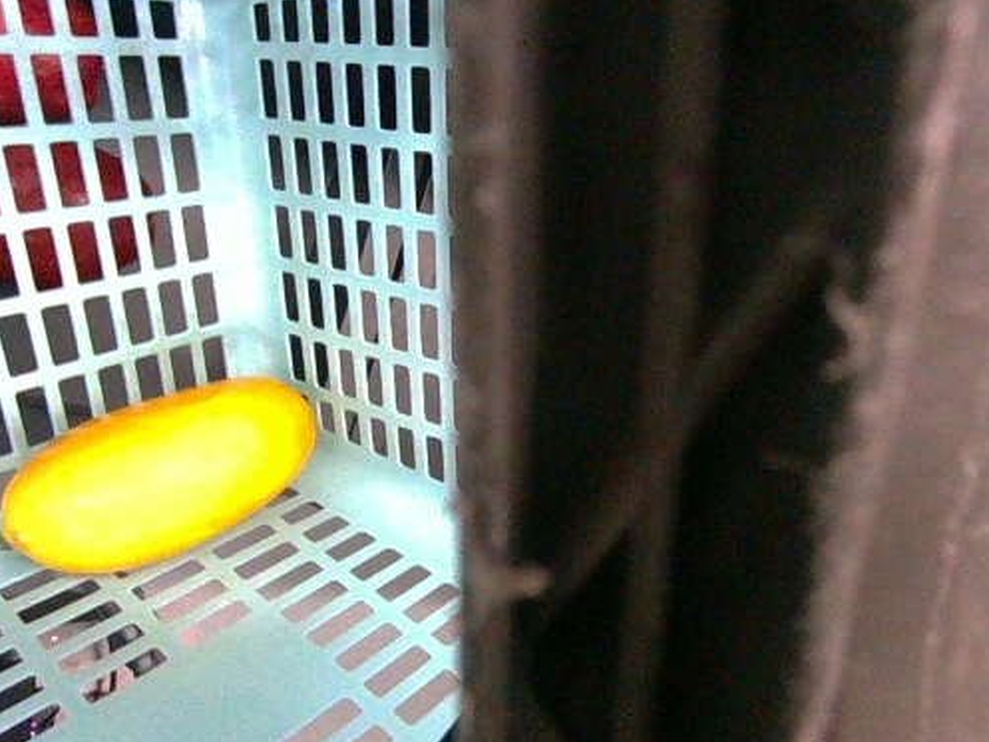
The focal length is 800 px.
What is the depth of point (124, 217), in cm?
28.0
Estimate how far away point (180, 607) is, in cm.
26.6
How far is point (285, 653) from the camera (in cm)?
25.5
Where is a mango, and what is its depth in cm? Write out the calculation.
Location: (156, 476)
Endpoints: (129, 406), (186, 548)
Size in pixels = sqrt((186 - 129)^2 + (548 - 406)^2) = 153 px
Physical size ≈ 5.8 cm
Depth = focal length * physical size / size in pixels = 800 * 5.8 / 153 = 30.3 cm
